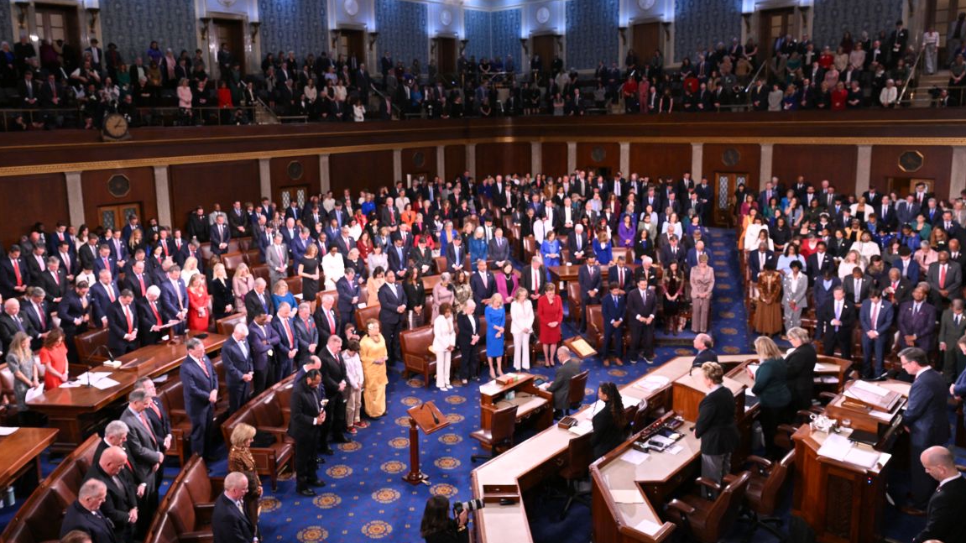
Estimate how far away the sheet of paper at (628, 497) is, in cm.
612.5
